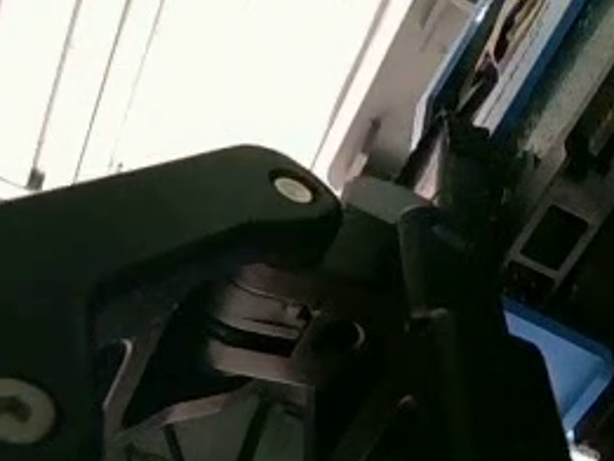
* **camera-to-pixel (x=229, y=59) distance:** 51.5 centimeters
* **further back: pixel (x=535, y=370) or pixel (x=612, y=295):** Pixel (x=612, y=295)
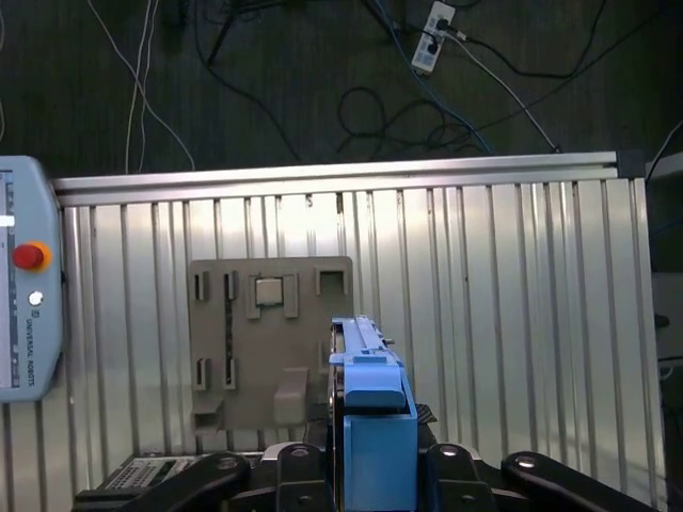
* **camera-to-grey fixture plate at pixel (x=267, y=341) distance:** 53.9 centimeters
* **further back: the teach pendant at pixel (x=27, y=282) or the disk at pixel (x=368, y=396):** The teach pendant
